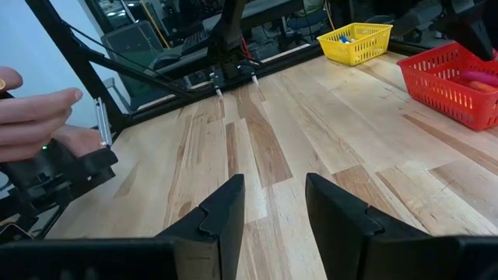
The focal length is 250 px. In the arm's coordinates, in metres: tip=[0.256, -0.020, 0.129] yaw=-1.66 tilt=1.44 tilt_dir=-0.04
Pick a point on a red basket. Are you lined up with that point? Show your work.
Red basket: pixel (448, 94)
Where the gripper would land if lowered straight down: below the picture
Offset right in the picture ≈ 0.205 m
Offset up in the picture ≈ 0.208 m
Picture right, in the arm's axes = (cos(yaw), sin(yaw)) = (cos(-1.66), sin(-1.66)) = (-0.089, -0.996)
Picture up, in the arm's axes = (-sin(yaw), cos(yaw)) = (0.996, -0.089)
Move = offset right × picture right + offset up × picture up = 0.205 × (-0.089, -0.996) + 0.208 × (0.996, -0.089) = (0.189, -0.223) m
Goal = tip + move = (0.256, -0.020) + (0.189, -0.223) = (0.445, -0.243) m
Distance to move = √(0.189² + (-0.223)²) = 0.292 m
Lined up (within 0.02 m)? 0.292 ≥ 0.02, so no
